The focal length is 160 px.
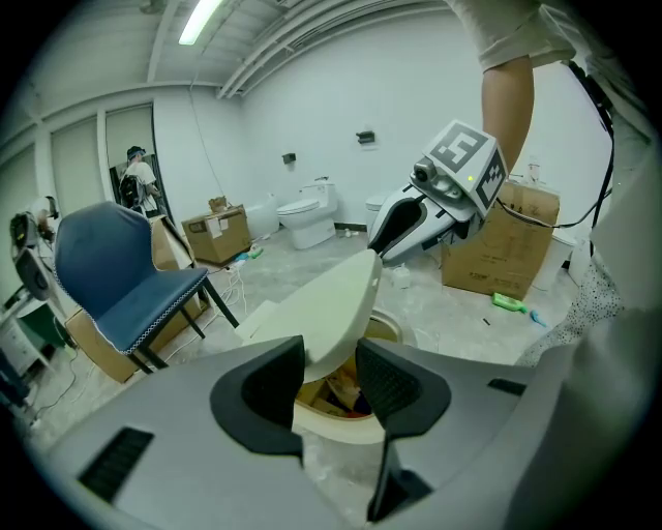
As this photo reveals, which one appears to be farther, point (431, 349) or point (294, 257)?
point (294, 257)

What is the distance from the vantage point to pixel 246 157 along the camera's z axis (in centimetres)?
235.7

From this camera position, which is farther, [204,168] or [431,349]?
[204,168]

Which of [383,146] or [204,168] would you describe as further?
[204,168]

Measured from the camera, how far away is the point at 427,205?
0.170 meters

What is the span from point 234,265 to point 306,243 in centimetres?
78.1

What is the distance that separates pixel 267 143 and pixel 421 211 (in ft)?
9.484

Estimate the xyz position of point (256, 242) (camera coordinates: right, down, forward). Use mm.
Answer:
(-1030, -273, 2057)

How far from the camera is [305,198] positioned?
1807 millimetres

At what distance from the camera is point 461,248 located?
2.434ft

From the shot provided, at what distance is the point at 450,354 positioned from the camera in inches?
20.61

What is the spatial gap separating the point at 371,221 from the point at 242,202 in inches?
100.43

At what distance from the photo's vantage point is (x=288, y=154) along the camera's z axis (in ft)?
6.374

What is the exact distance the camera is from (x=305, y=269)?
1.283 m

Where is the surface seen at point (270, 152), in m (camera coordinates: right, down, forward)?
(-0.959, -1.770, 2.140)

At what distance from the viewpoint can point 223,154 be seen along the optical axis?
2048 millimetres

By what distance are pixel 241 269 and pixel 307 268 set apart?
67.4 cm
